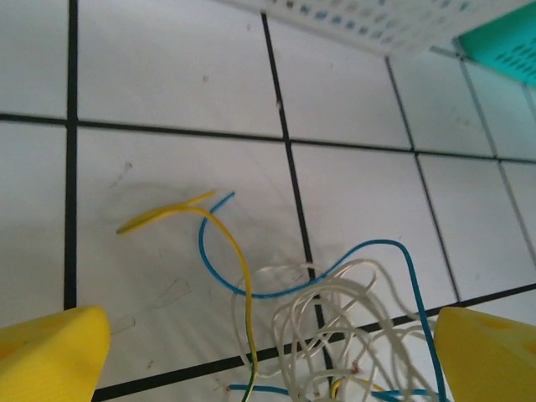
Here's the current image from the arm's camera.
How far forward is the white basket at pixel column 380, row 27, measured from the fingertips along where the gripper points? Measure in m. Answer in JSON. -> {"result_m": 0.159}
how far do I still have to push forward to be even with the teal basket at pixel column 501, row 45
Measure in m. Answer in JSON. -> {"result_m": 0.235}
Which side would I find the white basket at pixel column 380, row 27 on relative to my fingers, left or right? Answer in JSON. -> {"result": "right"}
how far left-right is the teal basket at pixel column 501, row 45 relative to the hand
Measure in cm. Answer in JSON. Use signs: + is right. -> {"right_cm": 19.3}
